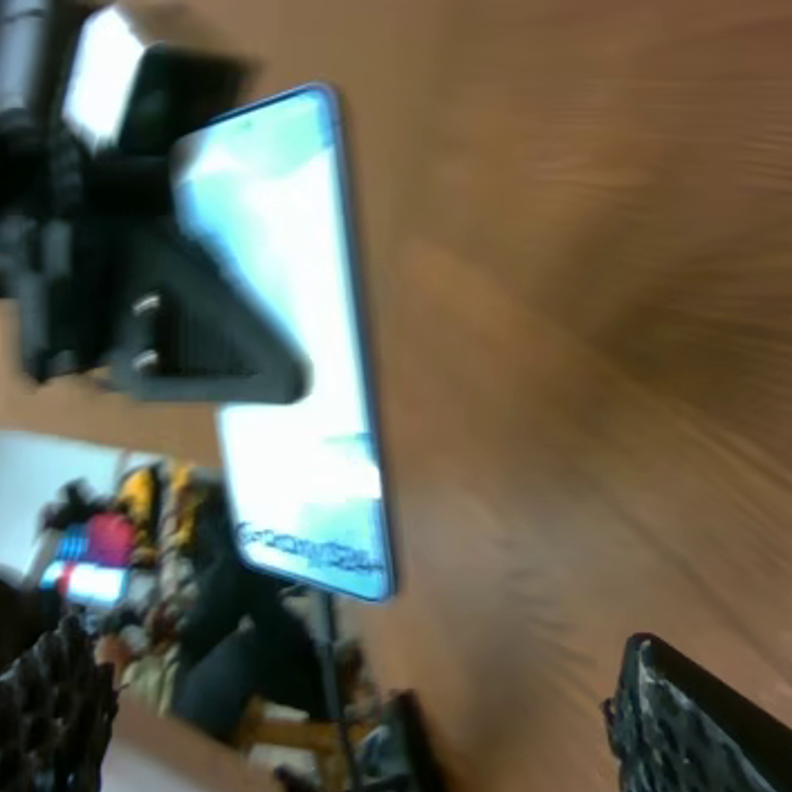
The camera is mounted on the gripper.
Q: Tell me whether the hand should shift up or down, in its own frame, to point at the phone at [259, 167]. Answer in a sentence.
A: In the end effector's frame, pointing straight at the phone at [259, 167] requires the gripper to move up.
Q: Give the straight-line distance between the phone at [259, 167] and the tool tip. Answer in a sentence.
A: Right now, the phone at [259, 167] is 16.8 cm from the gripper tips.
